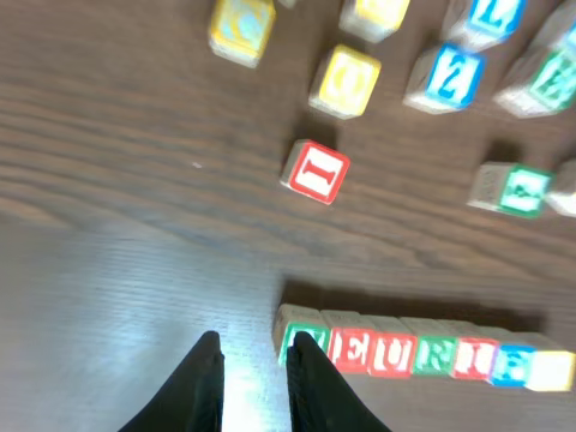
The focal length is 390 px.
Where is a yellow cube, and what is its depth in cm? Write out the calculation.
Position in the image: (229, 31)
Endpoints: (213, 19), (268, 36)
Size in pixels = √((268 − 213)² + (36 − 19)²) = 58 px
Real size ≈ 3.2 cm
Depth = focal length × real size / size in pixels = 390 × 3.2 / 58 = 21.5 cm
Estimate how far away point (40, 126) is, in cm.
24.4
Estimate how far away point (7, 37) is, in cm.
23.3
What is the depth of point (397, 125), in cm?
26.7
